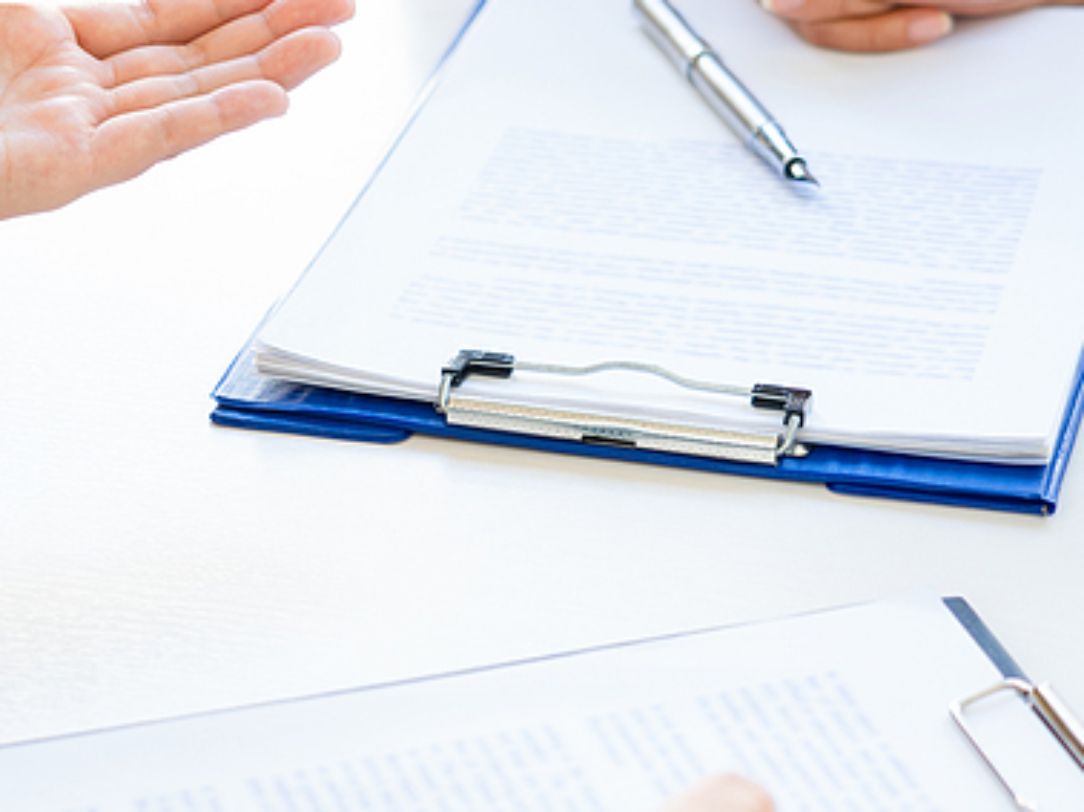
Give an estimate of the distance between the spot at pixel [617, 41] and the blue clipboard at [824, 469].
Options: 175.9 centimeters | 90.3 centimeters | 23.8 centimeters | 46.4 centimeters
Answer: 23.8 centimeters
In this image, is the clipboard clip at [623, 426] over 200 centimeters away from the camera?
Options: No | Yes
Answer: No
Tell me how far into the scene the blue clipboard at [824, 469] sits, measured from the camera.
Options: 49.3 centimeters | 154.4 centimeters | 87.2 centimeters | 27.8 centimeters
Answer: 87.2 centimeters
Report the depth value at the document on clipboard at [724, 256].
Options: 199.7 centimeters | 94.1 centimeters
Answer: 94.1 centimeters
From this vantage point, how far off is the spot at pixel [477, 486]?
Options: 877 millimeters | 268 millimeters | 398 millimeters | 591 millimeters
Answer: 877 millimeters
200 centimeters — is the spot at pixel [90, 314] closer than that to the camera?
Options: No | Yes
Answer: Yes
